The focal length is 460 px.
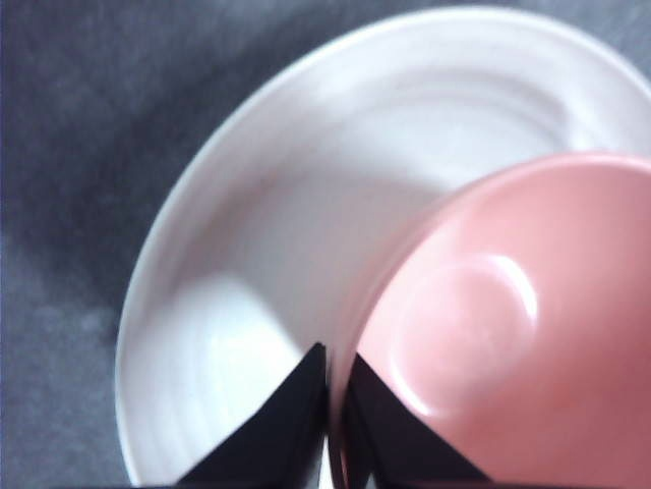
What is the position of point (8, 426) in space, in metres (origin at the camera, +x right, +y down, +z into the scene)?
(-0.097, 0.054, 0.137)

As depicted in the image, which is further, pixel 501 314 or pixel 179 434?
pixel 501 314

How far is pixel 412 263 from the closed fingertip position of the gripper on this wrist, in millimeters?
43

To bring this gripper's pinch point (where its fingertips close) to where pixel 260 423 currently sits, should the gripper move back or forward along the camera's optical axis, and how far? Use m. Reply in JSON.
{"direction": "back", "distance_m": 0.040}

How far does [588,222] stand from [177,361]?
12.5 cm

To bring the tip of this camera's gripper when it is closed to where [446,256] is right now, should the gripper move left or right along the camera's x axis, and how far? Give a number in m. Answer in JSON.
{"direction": "right", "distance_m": 0.036}

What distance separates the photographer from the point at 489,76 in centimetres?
14.8

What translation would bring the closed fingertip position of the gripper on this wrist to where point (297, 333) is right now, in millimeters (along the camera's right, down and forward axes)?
(-13, -1, 27)

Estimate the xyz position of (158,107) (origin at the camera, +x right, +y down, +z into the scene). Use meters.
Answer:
(-0.049, -0.039, 0.131)

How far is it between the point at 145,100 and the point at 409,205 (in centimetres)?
8.6

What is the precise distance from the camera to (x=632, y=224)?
0.420 feet

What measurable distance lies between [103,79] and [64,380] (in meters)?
0.088

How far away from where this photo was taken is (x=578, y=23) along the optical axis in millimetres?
163

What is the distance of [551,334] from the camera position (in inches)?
6.26

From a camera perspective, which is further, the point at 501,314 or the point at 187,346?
the point at 501,314

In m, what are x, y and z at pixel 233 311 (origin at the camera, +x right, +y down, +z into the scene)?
(-0.030, 0.020, 0.141)

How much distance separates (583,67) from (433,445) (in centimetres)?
13.7

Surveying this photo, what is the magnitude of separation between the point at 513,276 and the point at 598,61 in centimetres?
7.6

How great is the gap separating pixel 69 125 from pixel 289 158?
2.38 inches

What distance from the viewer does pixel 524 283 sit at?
0.157 meters

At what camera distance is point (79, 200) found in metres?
0.131

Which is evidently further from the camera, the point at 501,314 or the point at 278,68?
the point at 501,314

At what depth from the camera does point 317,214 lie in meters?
0.147

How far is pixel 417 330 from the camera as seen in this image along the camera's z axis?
0.153 m

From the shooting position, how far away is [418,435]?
7.8 centimetres
